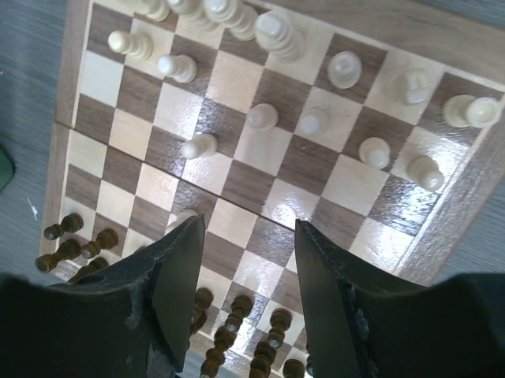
Question: From this camera angle, which side of the pale pawn at pixel (179, 67) should you avoid searching to find the dark pawn at pixel (72, 222): left or right?
Answer: right

Question: Asked to hand over the left-hand one of the two as seen in the picture, which would you give, the dark pawn at pixel (72, 222) or the pale pawn at pixel (179, 67)?
Answer: the dark pawn

Question: If this photo were turned upside down, which would then appear higher in it: the dark pawn at pixel (72, 222) or the pale pawn at pixel (179, 67)?
Answer: the dark pawn

